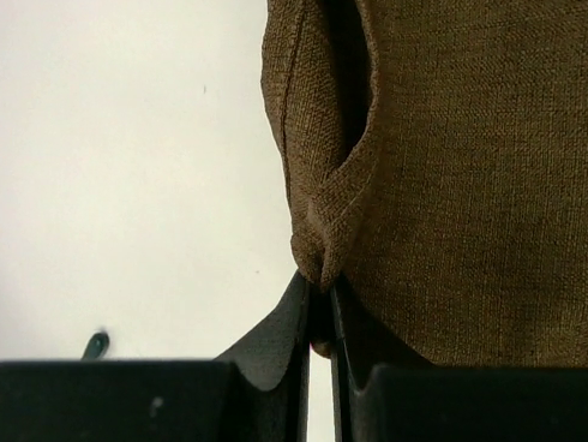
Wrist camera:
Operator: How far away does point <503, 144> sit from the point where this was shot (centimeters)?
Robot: 14.2 centimetres
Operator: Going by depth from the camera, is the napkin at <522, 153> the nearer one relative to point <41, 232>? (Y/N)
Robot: Y
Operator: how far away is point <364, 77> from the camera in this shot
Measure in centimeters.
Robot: 15.4 centimetres
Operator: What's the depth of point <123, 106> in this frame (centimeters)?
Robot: 30.6 centimetres
